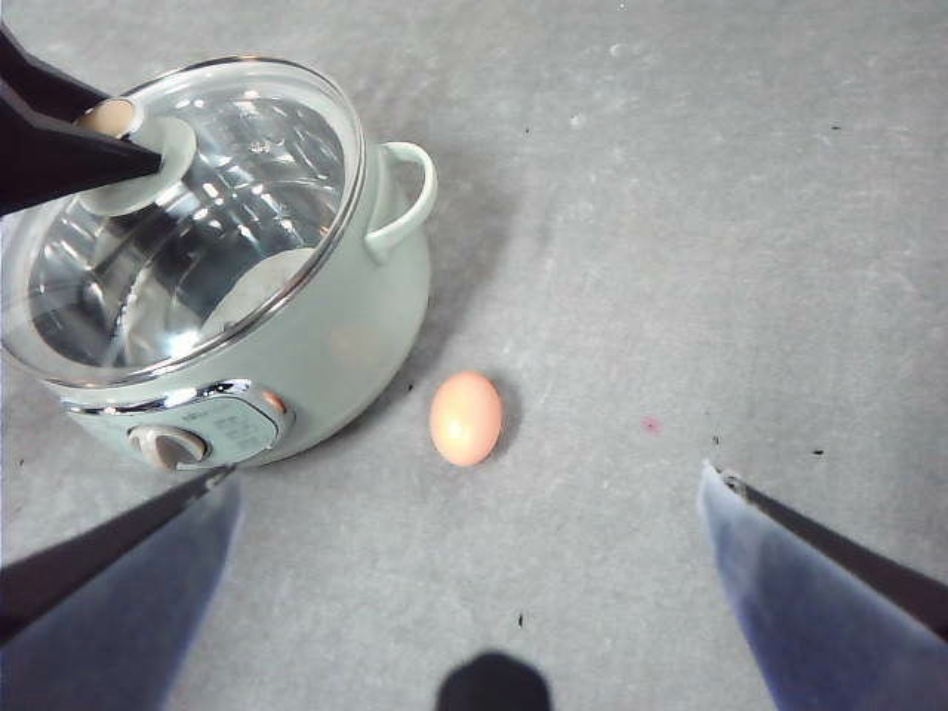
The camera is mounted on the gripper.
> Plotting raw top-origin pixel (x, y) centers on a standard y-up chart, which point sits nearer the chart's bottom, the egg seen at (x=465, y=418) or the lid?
The lid.
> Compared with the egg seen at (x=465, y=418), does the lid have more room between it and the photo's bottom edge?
Yes.
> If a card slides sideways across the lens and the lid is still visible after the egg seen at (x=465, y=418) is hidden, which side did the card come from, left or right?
Right.
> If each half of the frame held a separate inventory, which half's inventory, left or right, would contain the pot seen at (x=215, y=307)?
Left.
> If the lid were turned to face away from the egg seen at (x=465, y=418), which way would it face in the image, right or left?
Left.
